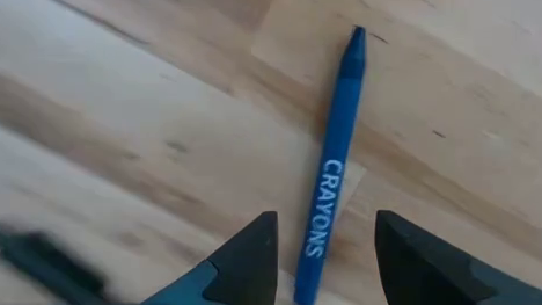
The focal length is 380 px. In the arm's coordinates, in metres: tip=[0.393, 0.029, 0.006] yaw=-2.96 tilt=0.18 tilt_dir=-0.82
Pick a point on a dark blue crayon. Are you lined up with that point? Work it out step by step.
Dark blue crayon: pixel (330, 161)
Going straight down, the gripper lands at: (332, 217)
Gap right in the image ≈ -0.001 m
Gap up in the image ≈ 0.017 m
Image right, in the arm's axes = (cos(yaw), sin(yaw)) = (cos(-2.96), sin(-2.96)) = (-0.984, -0.181)
Image up, in the arm's axes = (-sin(yaw), cos(yaw)) = (0.181, -0.984)
Move = gap right × image right + gap up × image up = -0.001 × (-0.984, -0.181) + 0.017 × (0.181, -0.984) = (0.004, -0.017) m
New position = tip + move = (0.393, 0.029) + (0.004, -0.017) = (0.397, 0.012) m
Length of the move = √(0.004² + (-0.017)²) = 0.017 m
Lined up (within 0.02 m)? 0.017 < 0.02, so yes
